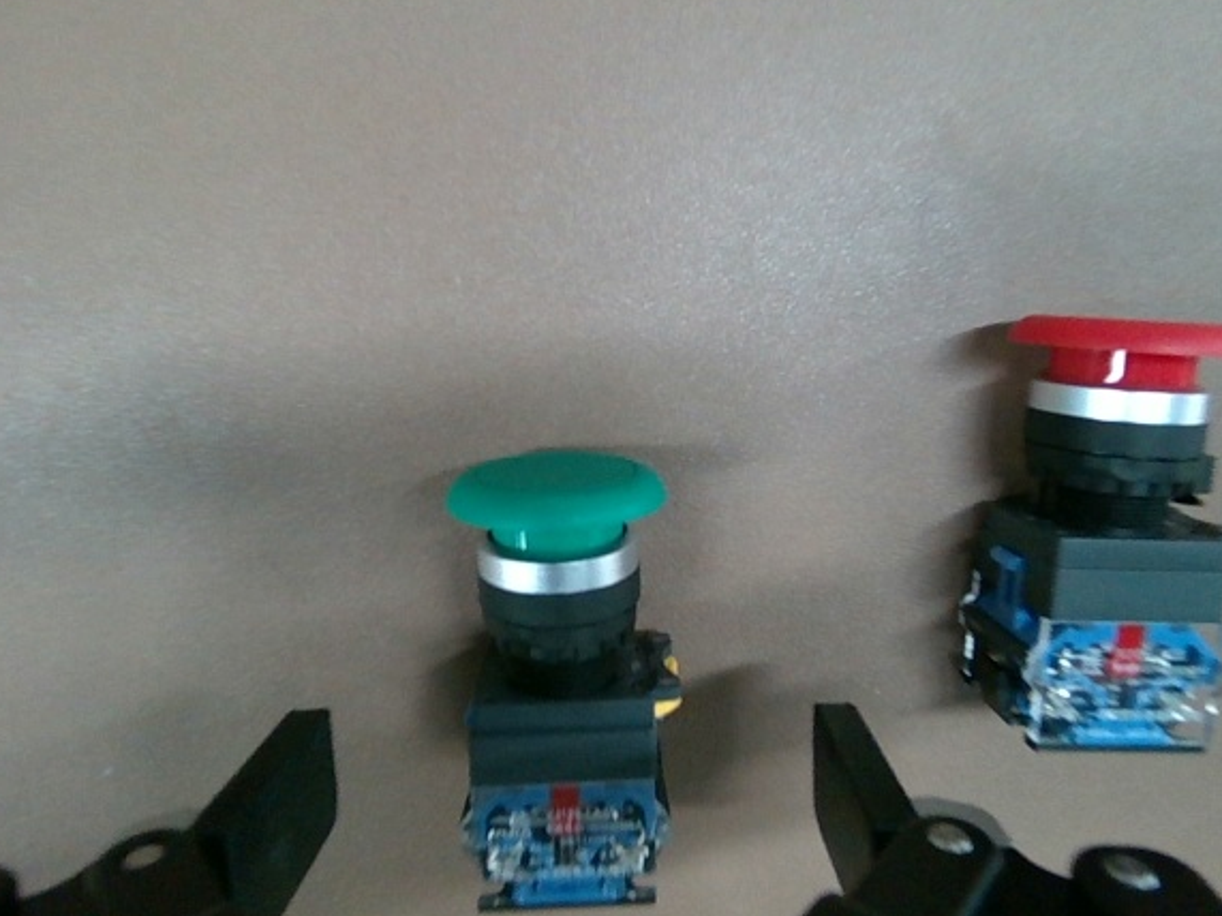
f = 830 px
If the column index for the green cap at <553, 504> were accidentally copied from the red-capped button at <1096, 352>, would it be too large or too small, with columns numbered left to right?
too large
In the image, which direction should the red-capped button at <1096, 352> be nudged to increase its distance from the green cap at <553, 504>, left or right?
right
